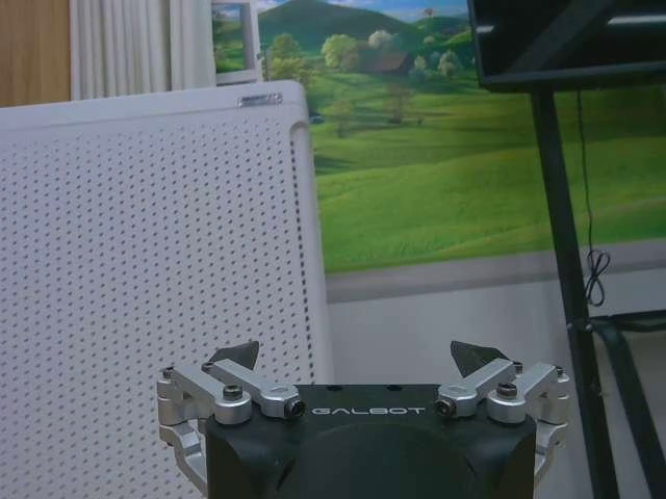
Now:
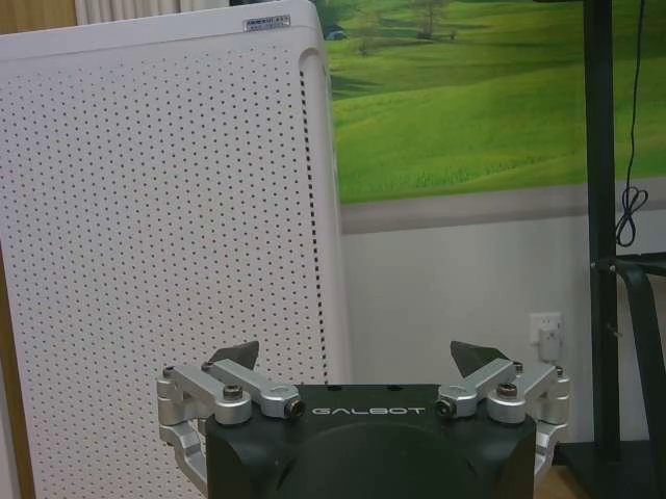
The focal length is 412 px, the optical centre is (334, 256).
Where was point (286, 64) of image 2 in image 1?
[278, 135]
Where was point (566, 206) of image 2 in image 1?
[537, 271]
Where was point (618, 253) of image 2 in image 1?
[591, 314]
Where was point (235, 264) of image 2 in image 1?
[224, 325]
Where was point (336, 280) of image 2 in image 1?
[327, 340]
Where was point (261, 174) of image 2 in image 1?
[252, 234]
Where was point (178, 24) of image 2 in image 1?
[173, 100]
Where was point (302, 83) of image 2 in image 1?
[292, 152]
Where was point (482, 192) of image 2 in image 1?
[457, 260]
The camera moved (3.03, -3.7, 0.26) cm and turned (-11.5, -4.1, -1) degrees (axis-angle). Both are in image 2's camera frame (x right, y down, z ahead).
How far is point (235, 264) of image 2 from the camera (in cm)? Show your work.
Match in image 1: (224, 325)
Lens distortion: small
Without the rotation = (224, 325) rotated by (11.5, 4.1, 1) degrees = (256, 240)
Disparity in y = 240 - 264 = -24 px
Pixels from centre = 240 - 256 = -16 px
Depth = (focal length * move down - pixels from centre * move ahead) / disparity = (412 * (-3.7) - (-16) * 0.26) / (-24) = (-1524.4 - (-4.16)) / (-24) = -1520.24 / (-24) = 63.3 cm
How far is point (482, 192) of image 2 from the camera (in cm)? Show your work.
Match in image 1: (457, 260)
Lens distortion: small
Without the rotation = (457, 260) rotated by (11.5, 4.1, 1) degrees = (493, 178)
Disparity in y = 178 - 192 = -14 px
Pixels from centre = 178 - 256 = -78 px
Depth = (focal length * move down - pixels from centre * move ahead) / disparity = (412 * (-3.7) - (-78) * 0.26) / (-14) = (-1524.4 - (-20.28)) / (-14) = -1504.12 / (-14) = 107.4 cm
